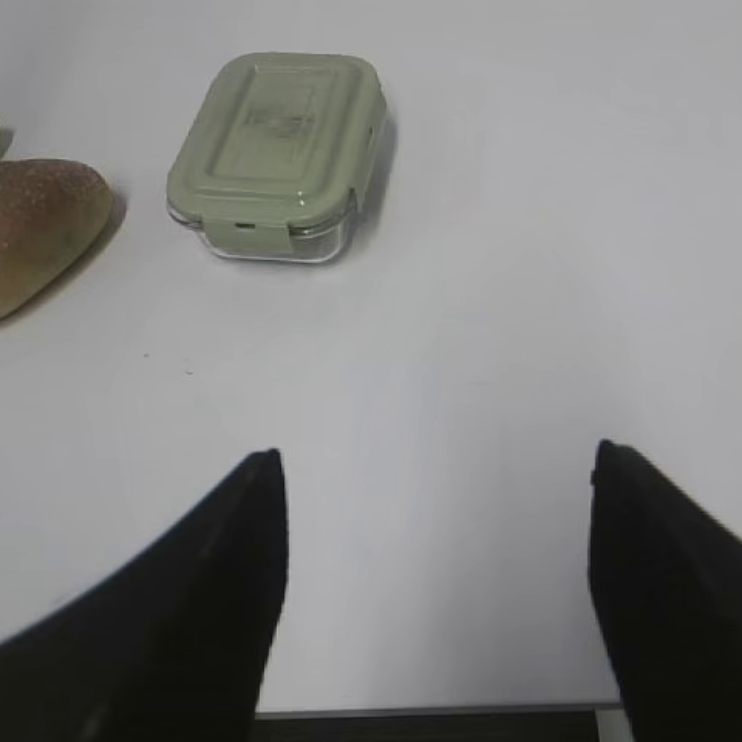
Q1. Are the gripper and the lunch box at pixel x=275, y=156 aligned to within 5 cm? Answer yes or no.
A1. No

Q2. what sideways move puts the gripper in line with the bread at pixel x=16, y=231 (cm)?
A2. Left 21.4 cm

Q3. Robot self-check: advance 10 cm in gripper direction; still short of the lunch box at pixel x=275, y=156? Answer yes or no.
A3. Yes

